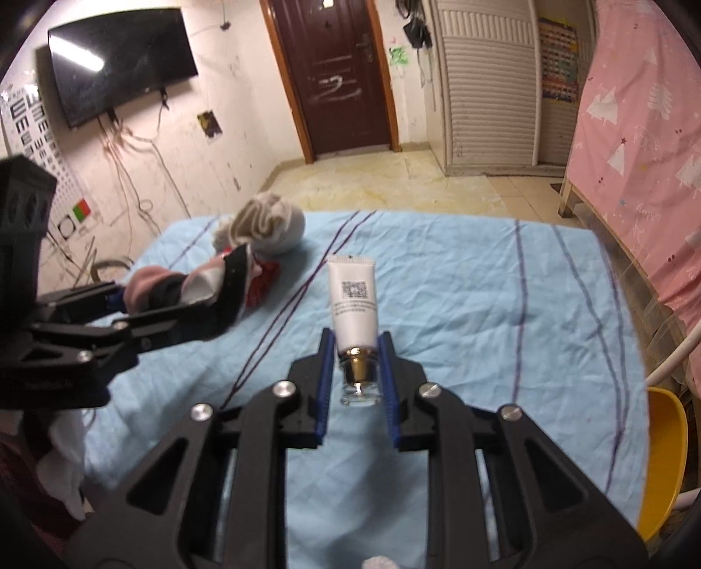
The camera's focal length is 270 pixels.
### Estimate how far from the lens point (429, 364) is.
153 mm

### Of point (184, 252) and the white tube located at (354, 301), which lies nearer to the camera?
The white tube located at (354, 301)

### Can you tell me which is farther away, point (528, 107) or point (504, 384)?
Point (528, 107)

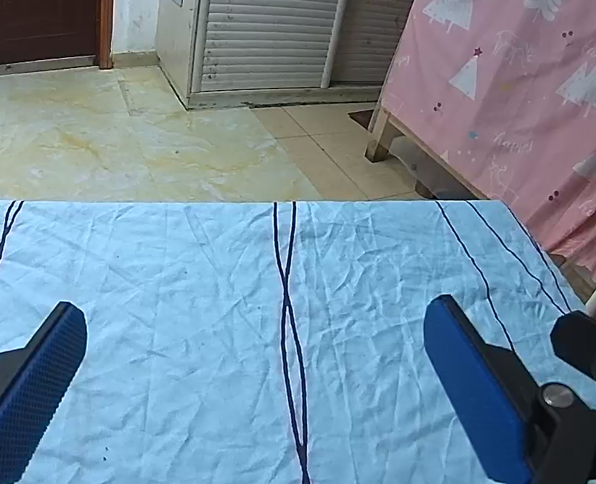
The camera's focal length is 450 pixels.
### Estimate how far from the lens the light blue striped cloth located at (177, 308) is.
271 mm

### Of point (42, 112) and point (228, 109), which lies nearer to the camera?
Point (42, 112)

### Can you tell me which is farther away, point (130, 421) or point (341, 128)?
Point (341, 128)

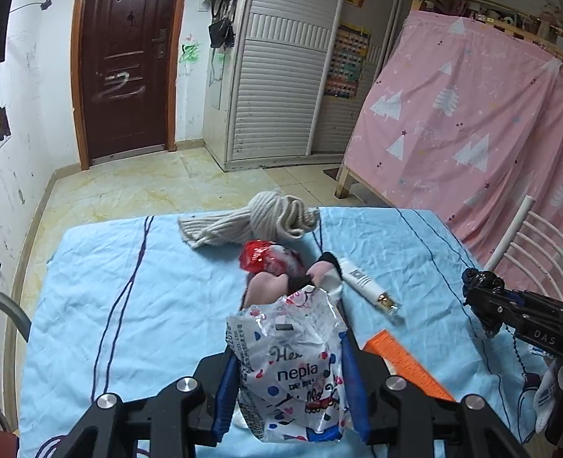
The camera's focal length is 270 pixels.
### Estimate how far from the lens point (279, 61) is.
1701 mm

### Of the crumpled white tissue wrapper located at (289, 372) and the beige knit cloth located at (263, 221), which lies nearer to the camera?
The crumpled white tissue wrapper

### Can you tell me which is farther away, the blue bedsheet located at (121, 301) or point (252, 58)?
Point (252, 58)

